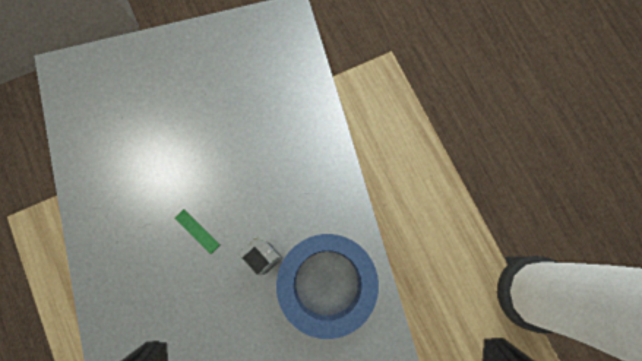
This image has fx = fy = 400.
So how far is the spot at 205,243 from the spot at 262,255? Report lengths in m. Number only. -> 0.10
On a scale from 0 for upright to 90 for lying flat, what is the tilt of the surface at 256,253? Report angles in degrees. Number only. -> 90
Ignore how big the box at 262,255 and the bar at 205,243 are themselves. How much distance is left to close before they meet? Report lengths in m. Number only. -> 0.04
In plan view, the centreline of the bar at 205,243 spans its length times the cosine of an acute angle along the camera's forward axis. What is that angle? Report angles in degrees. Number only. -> 46
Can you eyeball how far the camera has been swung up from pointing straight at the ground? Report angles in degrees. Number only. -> 12
